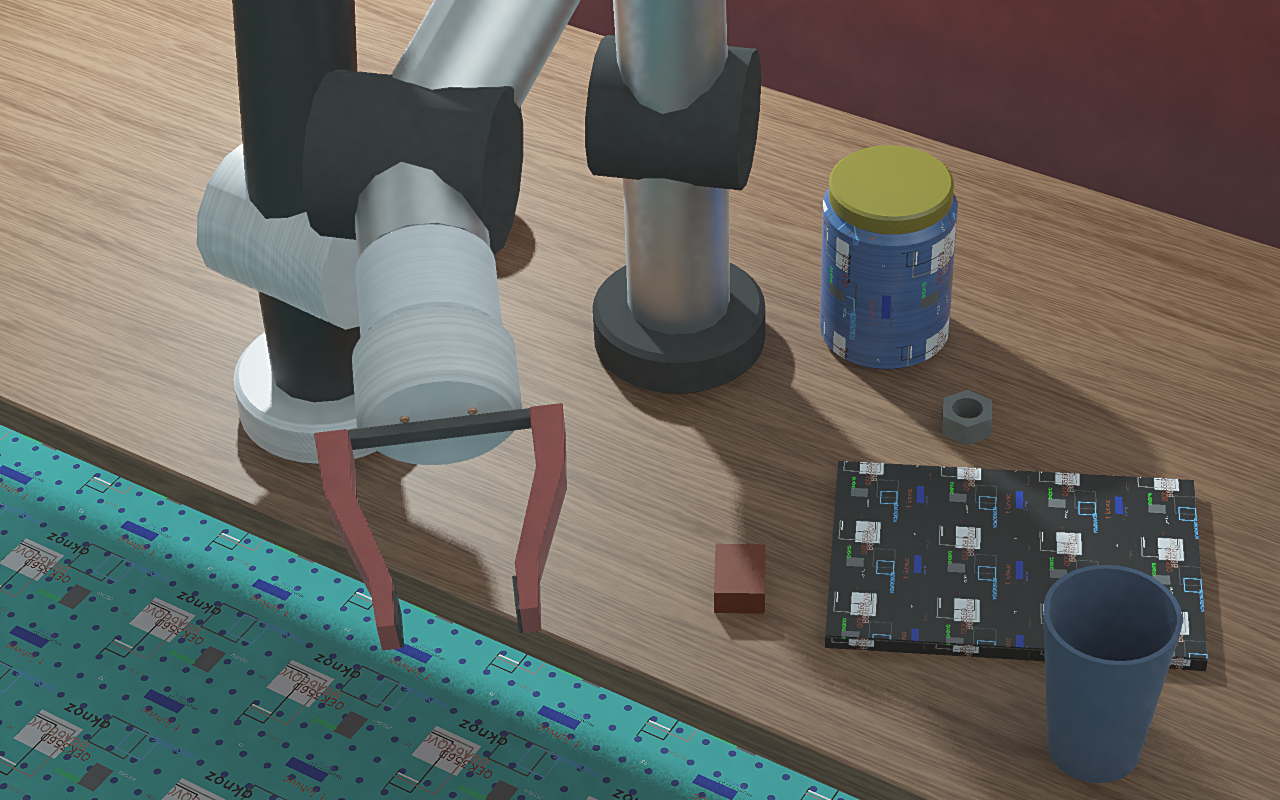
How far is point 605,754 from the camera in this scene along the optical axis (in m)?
2.65

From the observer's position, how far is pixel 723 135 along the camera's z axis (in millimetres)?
1581

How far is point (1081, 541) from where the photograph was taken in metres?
1.59

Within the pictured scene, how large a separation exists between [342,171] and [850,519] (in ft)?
1.47

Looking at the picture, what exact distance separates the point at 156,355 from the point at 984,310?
57.9 cm

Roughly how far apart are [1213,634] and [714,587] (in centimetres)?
30.5

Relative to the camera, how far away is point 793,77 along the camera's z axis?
2.09 metres

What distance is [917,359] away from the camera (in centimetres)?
172.1

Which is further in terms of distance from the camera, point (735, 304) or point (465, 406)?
point (735, 304)

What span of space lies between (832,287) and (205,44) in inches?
24.85

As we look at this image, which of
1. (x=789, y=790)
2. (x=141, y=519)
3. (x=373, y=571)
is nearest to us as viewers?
(x=373, y=571)

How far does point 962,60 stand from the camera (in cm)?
198.9

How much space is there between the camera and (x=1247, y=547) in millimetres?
1593

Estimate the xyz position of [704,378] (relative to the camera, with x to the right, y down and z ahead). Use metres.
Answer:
(0.043, -0.014, 1.705)

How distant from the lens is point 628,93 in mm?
1589

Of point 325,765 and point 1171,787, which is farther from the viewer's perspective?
point 325,765

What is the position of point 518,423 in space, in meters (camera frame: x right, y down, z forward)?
(-0.061, 0.012, 1.270)
